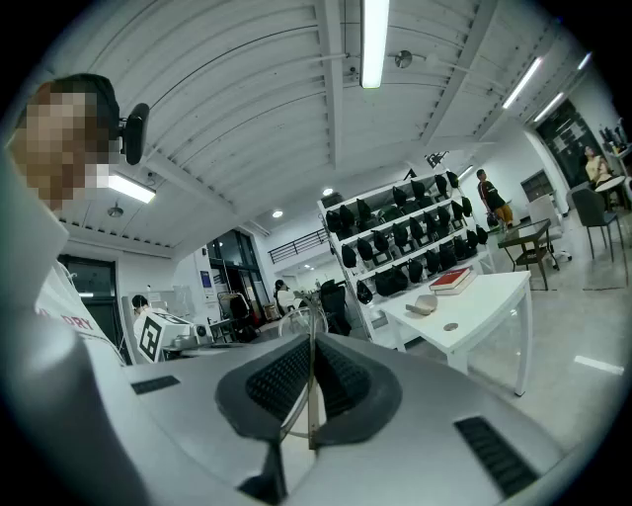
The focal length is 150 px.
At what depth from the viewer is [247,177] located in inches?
72.90

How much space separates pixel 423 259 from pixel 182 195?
316.8 centimetres

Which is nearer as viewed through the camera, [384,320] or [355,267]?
[355,267]

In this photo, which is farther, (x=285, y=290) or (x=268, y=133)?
(x=285, y=290)

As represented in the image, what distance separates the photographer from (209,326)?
265.8 cm

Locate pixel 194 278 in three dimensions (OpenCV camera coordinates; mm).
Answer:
(-2802, 494, 2844)

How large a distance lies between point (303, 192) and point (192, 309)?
126.96 inches

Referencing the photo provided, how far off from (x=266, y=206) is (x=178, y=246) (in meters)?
1.998

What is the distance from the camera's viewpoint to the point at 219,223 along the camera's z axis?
7.523 ft

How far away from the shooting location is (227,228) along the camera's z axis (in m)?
2.434

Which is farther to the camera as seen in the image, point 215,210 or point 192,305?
point 192,305

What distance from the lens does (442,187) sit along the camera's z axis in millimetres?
1461

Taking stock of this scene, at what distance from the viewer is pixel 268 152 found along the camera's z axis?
162.3 centimetres

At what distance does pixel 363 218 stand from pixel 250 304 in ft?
15.233

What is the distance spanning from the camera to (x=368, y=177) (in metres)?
4.590

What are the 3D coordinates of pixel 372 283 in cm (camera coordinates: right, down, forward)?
(66.5, 31.2, 167.6)

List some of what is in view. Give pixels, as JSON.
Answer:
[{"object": "lenses", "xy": [296, 321]}]

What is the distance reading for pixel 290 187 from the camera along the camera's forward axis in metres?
2.211
